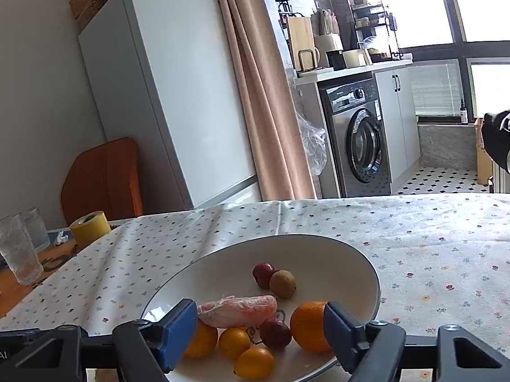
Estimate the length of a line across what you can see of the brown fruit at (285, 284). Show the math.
Real size ≈ 2.6 cm
Edge pixels: (270, 277), (295, 290)
Size in the image = √((295 − 270)² + (290 − 277)²) = 28 px
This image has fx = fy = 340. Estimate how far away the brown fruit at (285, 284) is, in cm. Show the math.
Distance = focal length × real size / size in the image = 340 × 2.6 / 28 = 31.6 cm
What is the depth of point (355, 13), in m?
2.331
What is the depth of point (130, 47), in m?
0.970
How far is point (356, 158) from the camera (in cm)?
180.5
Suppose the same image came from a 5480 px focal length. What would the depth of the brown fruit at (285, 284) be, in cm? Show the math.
Distance = focal length × real size / size in the image = 5480 × 2.6 / 28 = 508.9 cm
